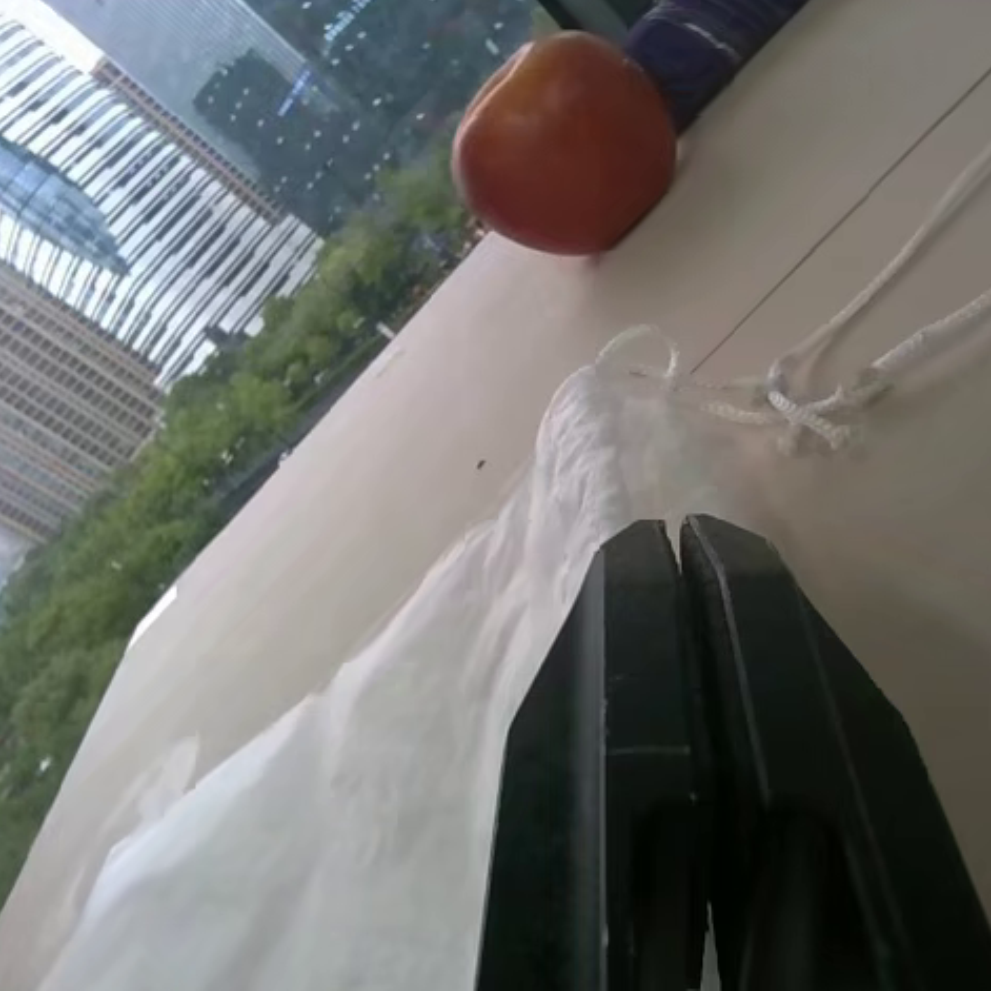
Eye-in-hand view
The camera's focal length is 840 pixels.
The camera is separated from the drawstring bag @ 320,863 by 17.7 centimeters.
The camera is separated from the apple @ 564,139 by 30.6 centimeters.
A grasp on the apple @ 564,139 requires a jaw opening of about 7.6 centimeters.
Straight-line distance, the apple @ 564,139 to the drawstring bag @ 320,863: 25.2 centimeters.
